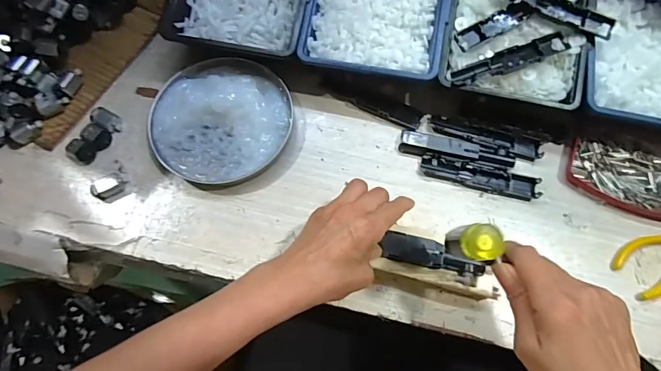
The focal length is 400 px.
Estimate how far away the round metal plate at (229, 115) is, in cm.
42.6
